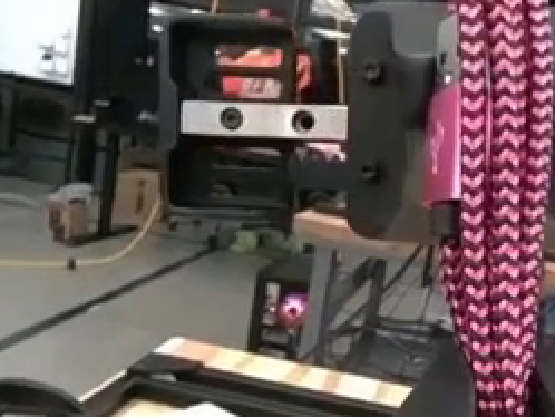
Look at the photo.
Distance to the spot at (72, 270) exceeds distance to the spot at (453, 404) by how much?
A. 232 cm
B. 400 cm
B
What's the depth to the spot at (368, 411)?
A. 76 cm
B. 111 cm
A
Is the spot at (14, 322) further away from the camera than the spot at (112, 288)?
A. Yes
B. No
B
